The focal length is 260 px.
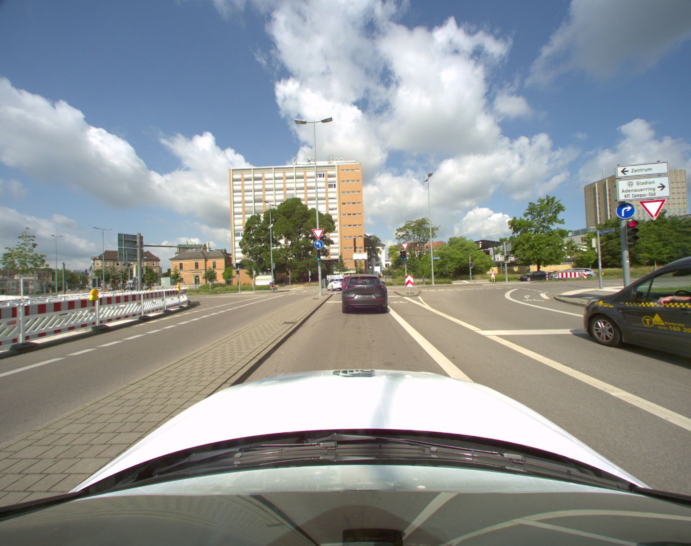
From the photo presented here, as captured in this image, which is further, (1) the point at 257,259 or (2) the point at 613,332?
(1) the point at 257,259

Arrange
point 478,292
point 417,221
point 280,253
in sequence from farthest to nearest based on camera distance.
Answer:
1. point 417,221
2. point 280,253
3. point 478,292

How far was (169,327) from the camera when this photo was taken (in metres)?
8.73

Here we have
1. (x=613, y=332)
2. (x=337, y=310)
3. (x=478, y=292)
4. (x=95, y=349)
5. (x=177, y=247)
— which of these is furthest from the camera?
(x=177, y=247)

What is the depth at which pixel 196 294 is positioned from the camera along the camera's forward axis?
37.4 metres

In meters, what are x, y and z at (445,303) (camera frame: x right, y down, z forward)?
(4.72, 1.55, 12.78)

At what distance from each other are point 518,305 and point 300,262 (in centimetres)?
4736

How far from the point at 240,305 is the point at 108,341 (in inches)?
324

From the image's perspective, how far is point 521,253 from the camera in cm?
4997

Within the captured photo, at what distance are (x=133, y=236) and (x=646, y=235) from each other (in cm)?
7929

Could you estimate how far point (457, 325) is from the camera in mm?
7494

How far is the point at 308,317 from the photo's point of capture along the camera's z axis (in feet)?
29.6

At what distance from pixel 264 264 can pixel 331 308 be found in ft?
157

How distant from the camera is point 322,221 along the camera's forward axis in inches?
2375

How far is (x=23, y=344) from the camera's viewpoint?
6.44 meters

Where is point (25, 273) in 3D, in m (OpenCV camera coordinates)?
(-23.14, 0.17, 18.43)

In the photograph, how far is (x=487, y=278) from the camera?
154 ft

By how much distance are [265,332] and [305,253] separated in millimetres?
52122

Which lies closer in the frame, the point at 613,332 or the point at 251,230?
the point at 613,332

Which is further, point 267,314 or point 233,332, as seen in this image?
point 267,314

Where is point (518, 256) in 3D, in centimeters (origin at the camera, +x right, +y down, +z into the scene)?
(3410, -308, 5236)

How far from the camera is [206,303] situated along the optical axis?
18.8 m

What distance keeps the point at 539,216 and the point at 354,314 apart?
5698 cm
